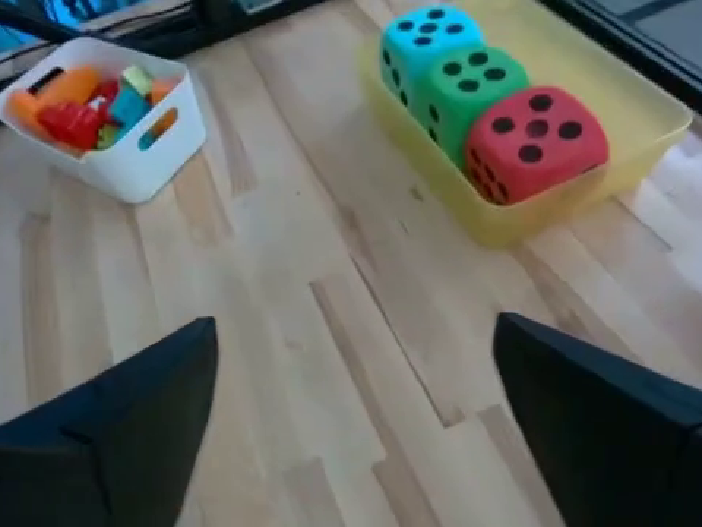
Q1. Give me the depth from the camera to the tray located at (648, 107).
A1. 41.9cm.

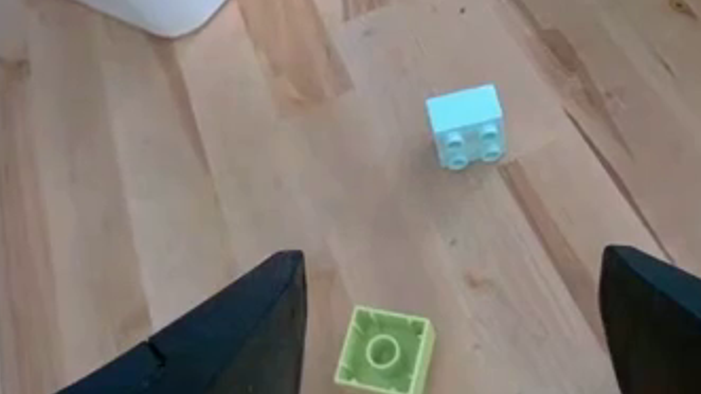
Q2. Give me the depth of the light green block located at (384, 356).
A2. 27.4cm.

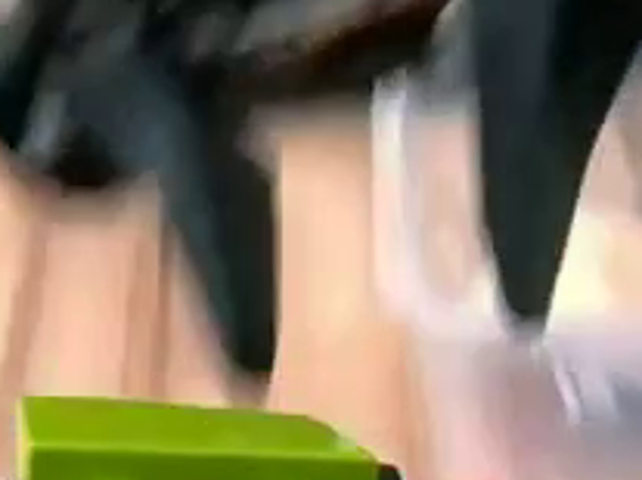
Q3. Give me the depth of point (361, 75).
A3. 23.3cm.

